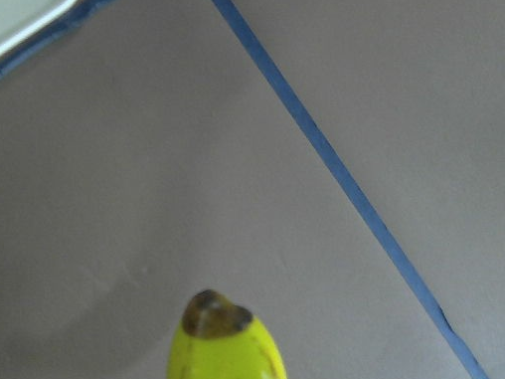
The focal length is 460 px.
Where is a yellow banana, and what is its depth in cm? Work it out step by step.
Pixel: (225, 360)
Endpoints: (171, 349), (277, 349)
Span in the image = 277 - 171 = 106 px
Actual span ≈ 3.3 cm
Depth = focal length * actual span / span in the image = 460 * 3.3 / 106 = 14.3 cm
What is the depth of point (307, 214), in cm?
29.9
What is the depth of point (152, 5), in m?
0.277
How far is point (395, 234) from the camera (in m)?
0.309
